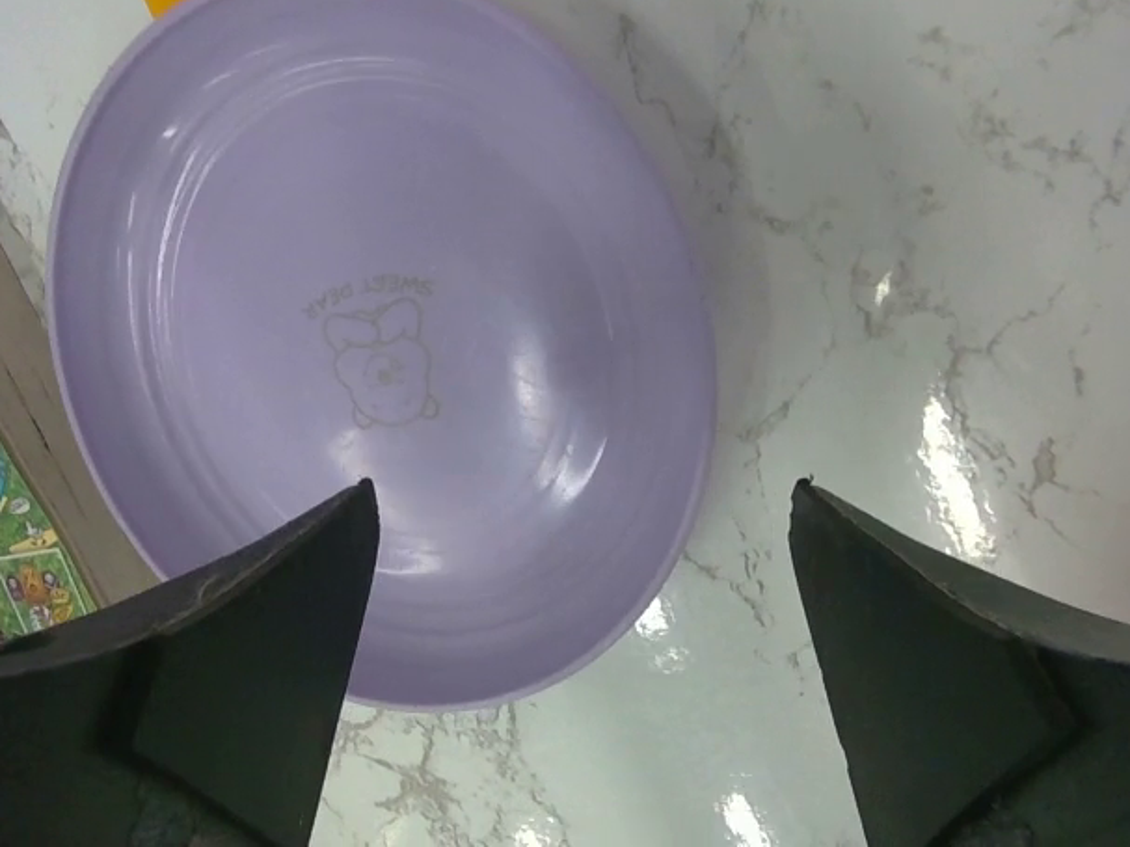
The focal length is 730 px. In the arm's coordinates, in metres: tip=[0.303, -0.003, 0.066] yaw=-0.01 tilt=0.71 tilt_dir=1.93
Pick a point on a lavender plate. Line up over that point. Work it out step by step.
Lavender plate: pixel (362, 241)
Going straight down, the gripper lands at: (642, 438)
Error right in the image ≈ -0.083 m
Error up in the image ≈ 0.053 m
Image right, in the arm's axes = (cos(yaw), sin(yaw)) = (cos(-0.01), sin(-0.01)) = (1.000, -0.010)
Image up, in the arm's axes = (-sin(yaw), cos(yaw)) = (0.010, 1.000)
Move = error right * image right + error up * image up = -0.083 * (1.000, -0.010) + 0.053 * (0.010, 1.000) = (-0.082, 0.054) m
Target = tip + move = (0.303, -0.003) + (-0.082, 0.054) = (0.221, 0.051) m
Length of the move = sqrt((-0.082)^2 + 0.054^2) = 0.098 m
Already lined up (within 0.02 m)? 0.098 >= 0.02, so no
